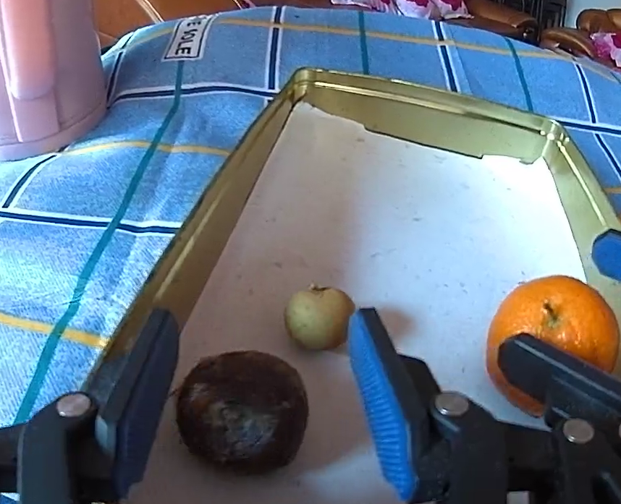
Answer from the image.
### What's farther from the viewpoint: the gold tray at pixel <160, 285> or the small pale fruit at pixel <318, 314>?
the small pale fruit

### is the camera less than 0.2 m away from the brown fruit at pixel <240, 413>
yes

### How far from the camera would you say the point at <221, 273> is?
roughly 0.194 m

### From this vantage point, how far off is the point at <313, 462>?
roughly 0.137 m

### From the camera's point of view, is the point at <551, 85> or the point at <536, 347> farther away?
the point at <551, 85>

